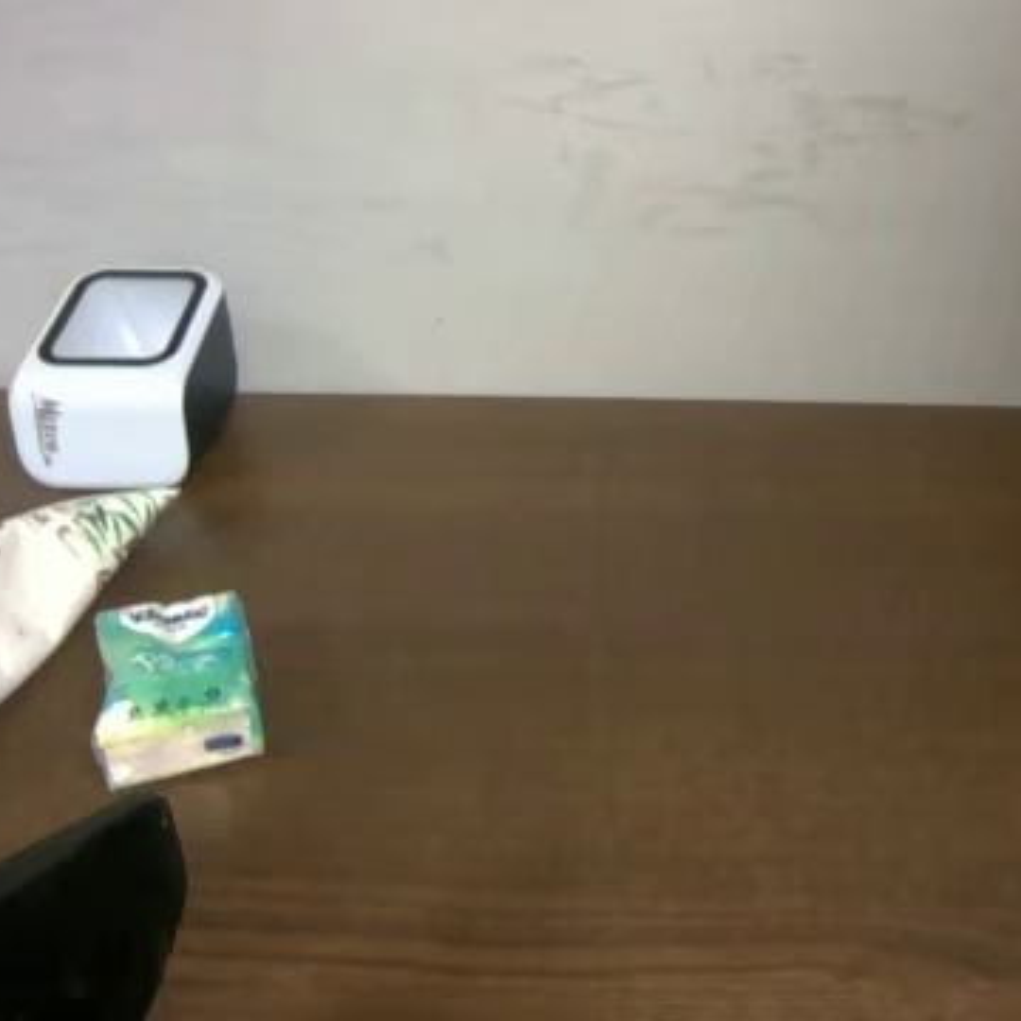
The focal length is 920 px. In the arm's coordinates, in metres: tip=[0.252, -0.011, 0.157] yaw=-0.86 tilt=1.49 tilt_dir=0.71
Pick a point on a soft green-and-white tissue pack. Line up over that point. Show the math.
Soft green-and-white tissue pack: pixel (177, 724)
Spot straight below the gripper: below the picture
Gap right in the picture ≈ -0.151 m
Gap up in the picture ≈ 0.170 m
Picture right, in the arm's axes = (cos(yaw), sin(yaw)) = (cos(-0.86), sin(-0.86)) = (0.652, -0.758)
Picture up, in the arm's axes = (-sin(yaw), cos(yaw)) = (0.758, 0.652)
Move = gap right * picture right + gap up * picture up = -0.151 * (0.652, -0.758) + 0.170 * (0.758, 0.652) = (0.030, 0.225) m
Target = tip + move = (0.252, -0.011) + (0.030, 0.225) = (0.282, 0.214) m
Distance to move = sqrt(0.030^2 + 0.225^2) = 0.227 m
Already lined up (within 0.02 m)? 0.227 >= 0.02, so no
